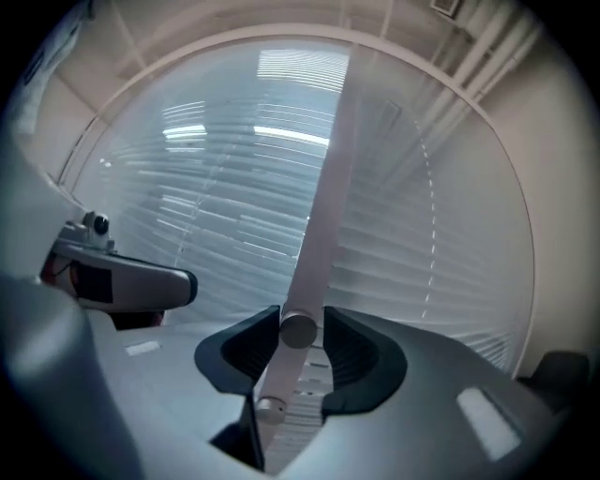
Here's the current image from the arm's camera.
Question: What distance separates the surface at (368, 247) from the tilt wand at (298, 331)? (in cm) Format: JSON
Answer: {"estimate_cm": 11.5}

Question: Depth to the tilt wand at (298, 331), please. (in cm) Format: JSON
Answer: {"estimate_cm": 9.6}

Question: How far into the scene is the surface at (368, 247), counting from the camera? (in cm) Format: JSON
Answer: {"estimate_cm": 15.4}

Question: is the surface at (305, 282) further away than 6 centimetres from cam
Format: JSON
Answer: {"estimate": true}

Question: Is the surface at (301, 269) in front of the surface at (339, 157), as seen from the camera? Format: JSON
Answer: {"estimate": true}

